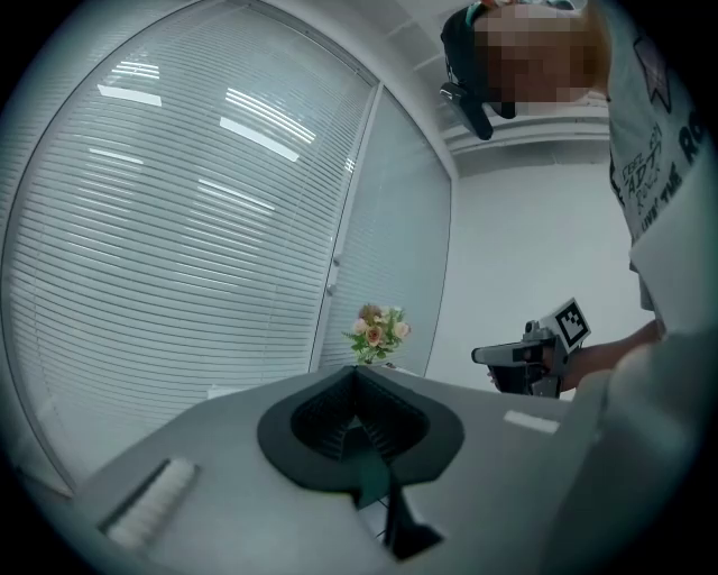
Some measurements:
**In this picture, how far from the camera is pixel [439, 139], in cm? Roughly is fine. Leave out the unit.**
124

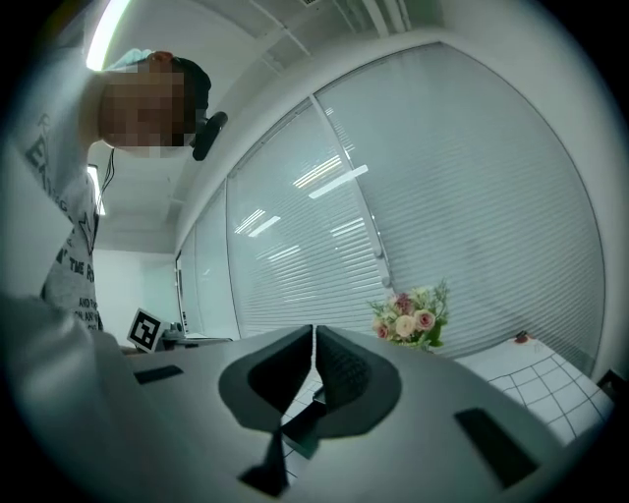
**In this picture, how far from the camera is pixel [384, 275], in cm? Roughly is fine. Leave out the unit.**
51

